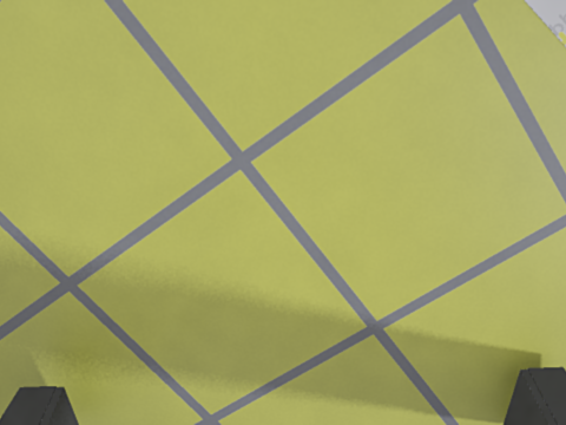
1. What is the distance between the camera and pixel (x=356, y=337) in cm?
Approx. 12.5 cm.
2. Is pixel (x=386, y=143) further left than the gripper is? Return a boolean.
False
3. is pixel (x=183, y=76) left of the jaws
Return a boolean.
True
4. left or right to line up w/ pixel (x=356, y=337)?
Right.
